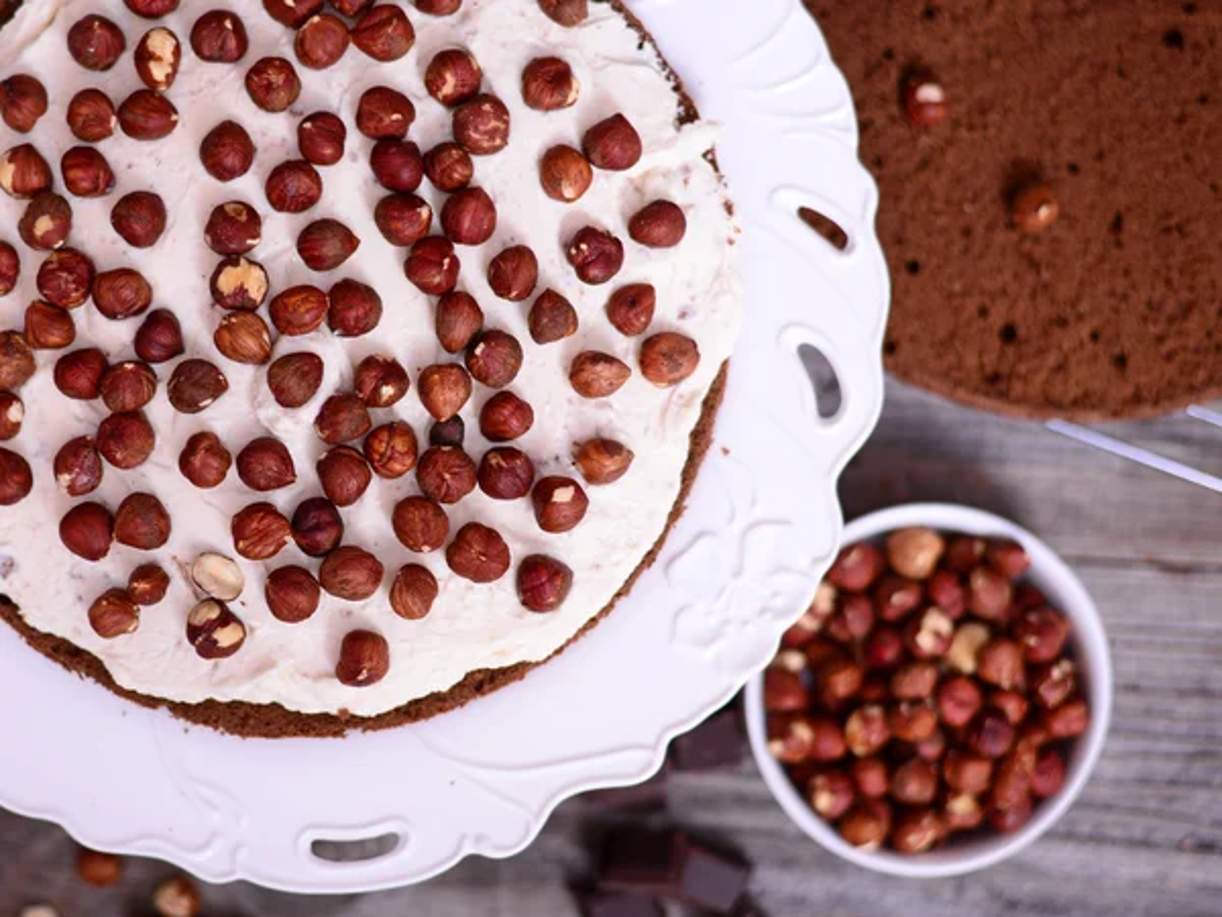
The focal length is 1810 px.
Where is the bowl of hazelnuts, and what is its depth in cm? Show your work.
Position in the image: (935, 695)
Endpoints: (838, 850), (1033, 536)
Span in the image = sqrt((1033 - 838)**2 + (850 - 536)**2) = 370 px
Real span ~ 10.7 cm
Depth = focal length * real span / span in the image = 1810 * 10.7 / 370 = 52.3 cm
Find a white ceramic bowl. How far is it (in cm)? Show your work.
Position in the image: (1078, 761)
Endpoints: (870, 867), (1053, 553)
Span in the image = sqrt((1053 - 870)**2 + (867 - 553)**2) = 363 px
Real span ~ 10.4 cm
Depth = focal length * real span / span in the image = 1810 * 10.4 / 363 = 51.9 cm
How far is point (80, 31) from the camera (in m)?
0.425
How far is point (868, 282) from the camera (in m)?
0.463
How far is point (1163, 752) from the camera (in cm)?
54.3
